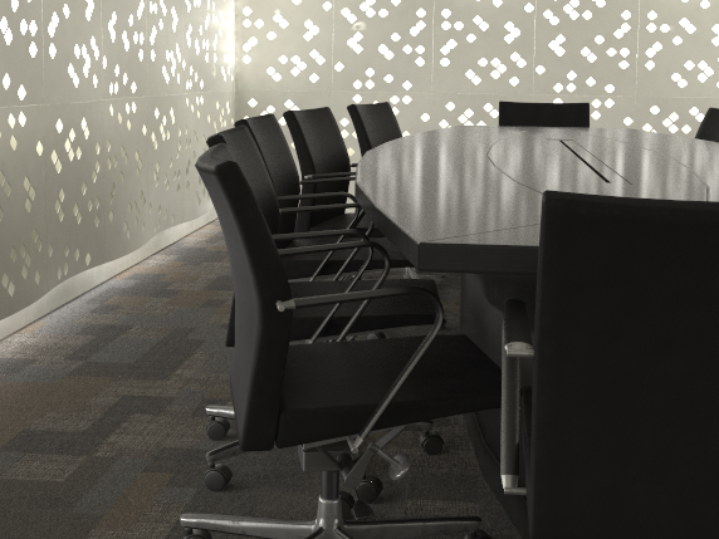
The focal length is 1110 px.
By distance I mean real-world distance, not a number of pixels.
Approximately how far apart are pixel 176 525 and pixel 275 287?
752 millimetres

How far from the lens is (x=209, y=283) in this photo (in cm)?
465

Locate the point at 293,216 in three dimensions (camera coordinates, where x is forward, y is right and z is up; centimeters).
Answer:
(338, -20, 16)

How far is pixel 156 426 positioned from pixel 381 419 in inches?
47.4

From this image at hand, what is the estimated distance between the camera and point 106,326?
3877mm

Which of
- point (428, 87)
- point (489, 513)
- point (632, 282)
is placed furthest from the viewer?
point (428, 87)

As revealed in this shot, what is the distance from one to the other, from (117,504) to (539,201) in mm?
1064

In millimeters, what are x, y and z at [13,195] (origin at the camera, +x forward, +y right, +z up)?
(3571, -1107, 238)

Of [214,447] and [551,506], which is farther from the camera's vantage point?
[214,447]

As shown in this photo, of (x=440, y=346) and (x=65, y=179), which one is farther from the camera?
(x=65, y=179)

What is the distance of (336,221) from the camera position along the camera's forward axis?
3771 mm

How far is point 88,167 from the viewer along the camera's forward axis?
166 inches

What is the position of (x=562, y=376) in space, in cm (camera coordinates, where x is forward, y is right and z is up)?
(138, 25, -13)

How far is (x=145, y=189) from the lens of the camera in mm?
4962

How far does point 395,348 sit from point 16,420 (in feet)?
4.12

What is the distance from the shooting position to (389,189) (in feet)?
7.29

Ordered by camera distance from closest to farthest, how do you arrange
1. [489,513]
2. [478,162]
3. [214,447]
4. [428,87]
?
[489,513], [214,447], [478,162], [428,87]

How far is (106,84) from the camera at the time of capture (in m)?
4.41

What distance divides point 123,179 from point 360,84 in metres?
2.43

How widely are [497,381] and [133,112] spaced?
346cm

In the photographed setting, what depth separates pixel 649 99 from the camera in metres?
6.43

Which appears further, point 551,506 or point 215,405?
point 215,405

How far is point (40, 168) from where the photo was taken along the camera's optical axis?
3.78 meters
